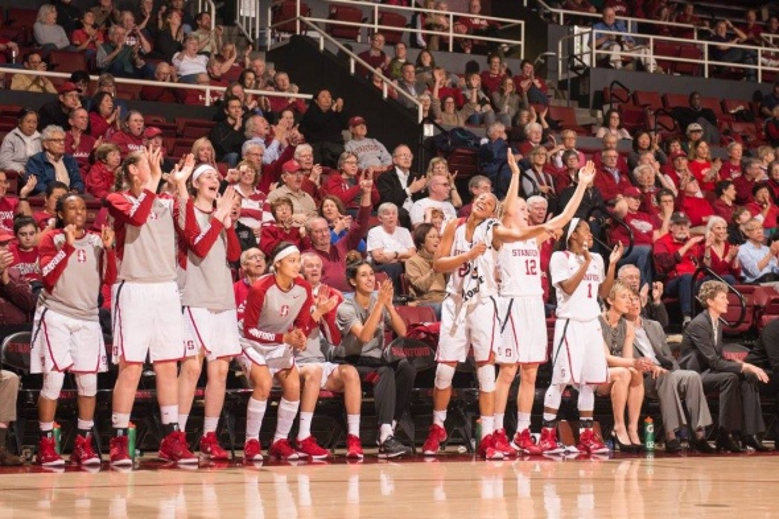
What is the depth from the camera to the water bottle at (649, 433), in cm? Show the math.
Edge pixels: (649, 415), (649, 451)
Actual size across the line of sight ≈ 28.0 cm
Size in the image = 451 - 415 = 36 px
Focal length ≈ 1350 px
Distance = focal length * actual size / size in the image = 1350 * 28.0 / 36 = 1050.0 cm
